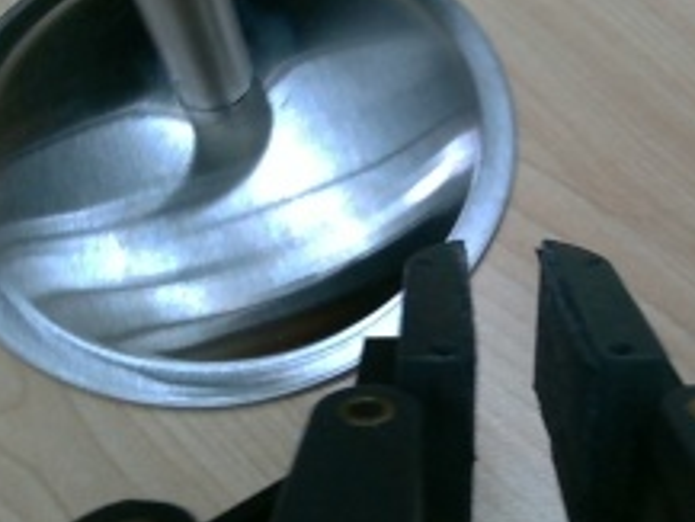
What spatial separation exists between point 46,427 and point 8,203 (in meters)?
0.055

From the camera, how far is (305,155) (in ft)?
0.590

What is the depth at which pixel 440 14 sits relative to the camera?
196 millimetres

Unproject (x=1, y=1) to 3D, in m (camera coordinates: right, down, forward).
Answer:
(-0.098, -0.074, 0.213)

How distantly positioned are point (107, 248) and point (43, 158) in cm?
3.0

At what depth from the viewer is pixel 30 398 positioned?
6.36 inches

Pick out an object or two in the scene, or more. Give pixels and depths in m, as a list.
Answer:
- pole (174, 1): 0.141 m
- dish (164, 270): 0.169 m

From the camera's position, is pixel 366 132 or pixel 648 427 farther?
pixel 366 132

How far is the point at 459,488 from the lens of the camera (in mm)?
76

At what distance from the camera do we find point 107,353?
0.162m

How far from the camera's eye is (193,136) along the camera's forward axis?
7.14 inches

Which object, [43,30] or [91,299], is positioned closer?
[91,299]

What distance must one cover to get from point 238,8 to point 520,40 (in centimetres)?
8.0

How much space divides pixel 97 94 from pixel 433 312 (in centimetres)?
13.7

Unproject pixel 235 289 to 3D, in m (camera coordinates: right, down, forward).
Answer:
(-0.025, 0.007, 0.166)

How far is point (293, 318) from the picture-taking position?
0.163m

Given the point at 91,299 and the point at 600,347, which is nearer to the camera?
the point at 600,347

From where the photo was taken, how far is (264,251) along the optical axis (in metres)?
0.170
